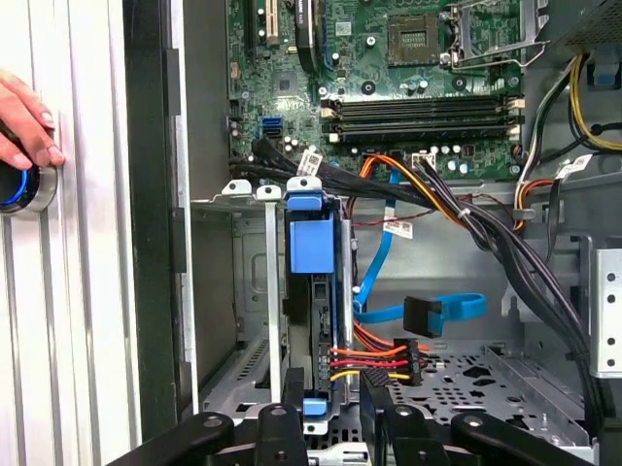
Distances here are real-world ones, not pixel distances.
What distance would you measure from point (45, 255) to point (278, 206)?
0.988 feet

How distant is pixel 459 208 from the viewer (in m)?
0.266

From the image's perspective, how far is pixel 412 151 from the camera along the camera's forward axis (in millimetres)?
317

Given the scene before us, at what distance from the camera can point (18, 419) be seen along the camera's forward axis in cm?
38.4

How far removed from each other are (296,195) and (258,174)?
10.1 cm

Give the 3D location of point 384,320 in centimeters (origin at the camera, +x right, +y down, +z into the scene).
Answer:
(4.7, 5.2, 24.0)

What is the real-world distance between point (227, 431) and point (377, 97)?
291 millimetres

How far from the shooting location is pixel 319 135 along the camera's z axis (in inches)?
12.99

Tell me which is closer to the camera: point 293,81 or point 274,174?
point 274,174

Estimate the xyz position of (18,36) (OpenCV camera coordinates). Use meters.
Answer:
(-0.282, -0.196, 0.371)

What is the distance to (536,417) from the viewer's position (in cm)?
22.3

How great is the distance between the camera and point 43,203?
1.194ft

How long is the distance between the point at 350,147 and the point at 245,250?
0.131m

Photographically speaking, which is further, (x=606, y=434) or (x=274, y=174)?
(x=274, y=174)

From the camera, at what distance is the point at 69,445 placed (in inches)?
14.94

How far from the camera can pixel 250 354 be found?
294mm

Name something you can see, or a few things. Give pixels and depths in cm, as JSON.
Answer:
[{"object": "round button", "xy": [21, 186], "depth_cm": 34.5}, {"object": "disk", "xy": [314, 281], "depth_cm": 19.8}]
